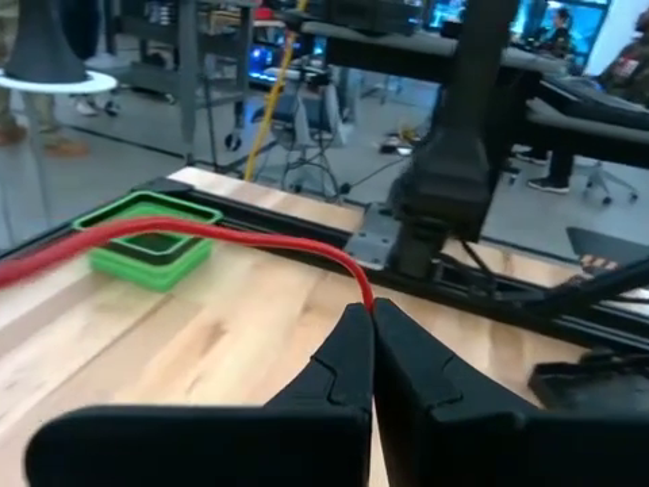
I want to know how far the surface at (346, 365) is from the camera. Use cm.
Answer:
7.0 cm
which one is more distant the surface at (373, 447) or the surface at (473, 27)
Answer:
The surface at (473, 27)
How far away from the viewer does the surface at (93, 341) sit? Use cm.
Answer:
36.9 cm
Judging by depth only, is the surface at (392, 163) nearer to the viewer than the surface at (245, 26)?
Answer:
No
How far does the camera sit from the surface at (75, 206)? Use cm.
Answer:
202.7 cm
